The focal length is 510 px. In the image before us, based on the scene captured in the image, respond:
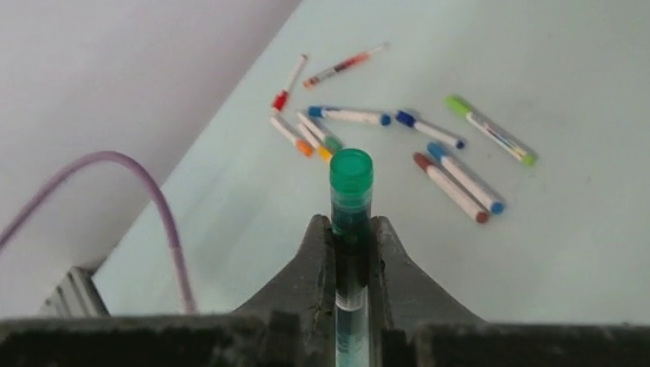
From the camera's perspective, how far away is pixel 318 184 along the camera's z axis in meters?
0.656

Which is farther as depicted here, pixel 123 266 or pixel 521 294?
pixel 123 266

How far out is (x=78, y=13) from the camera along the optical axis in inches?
31.36

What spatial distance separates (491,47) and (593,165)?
21.0cm

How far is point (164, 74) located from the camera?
2.980 ft

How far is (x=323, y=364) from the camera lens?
0.084 metres

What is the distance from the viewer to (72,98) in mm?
838

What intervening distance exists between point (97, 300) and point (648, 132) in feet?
2.645

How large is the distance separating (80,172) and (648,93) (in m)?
0.840

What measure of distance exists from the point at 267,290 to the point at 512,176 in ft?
1.460

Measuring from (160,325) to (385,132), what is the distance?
0.601 metres

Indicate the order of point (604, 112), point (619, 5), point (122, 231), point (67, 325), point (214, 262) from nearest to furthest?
point (67, 325)
point (604, 112)
point (619, 5)
point (214, 262)
point (122, 231)

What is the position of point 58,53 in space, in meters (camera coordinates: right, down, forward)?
(-0.412, -0.202, 0.803)

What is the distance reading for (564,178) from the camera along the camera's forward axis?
18.06 inches

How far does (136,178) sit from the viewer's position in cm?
94.8

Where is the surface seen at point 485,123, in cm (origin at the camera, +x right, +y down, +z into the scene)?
(17.3, -6.5, 53.8)

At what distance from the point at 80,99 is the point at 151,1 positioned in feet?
0.651

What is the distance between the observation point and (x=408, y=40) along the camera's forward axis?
687mm

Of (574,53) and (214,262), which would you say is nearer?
(574,53)

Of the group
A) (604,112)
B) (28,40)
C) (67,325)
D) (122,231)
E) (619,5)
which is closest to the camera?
(67,325)

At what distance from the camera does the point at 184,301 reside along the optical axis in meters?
0.700

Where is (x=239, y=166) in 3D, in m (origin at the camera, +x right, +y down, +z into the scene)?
(-0.129, -0.026, 0.783)

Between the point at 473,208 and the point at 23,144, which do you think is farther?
the point at 23,144
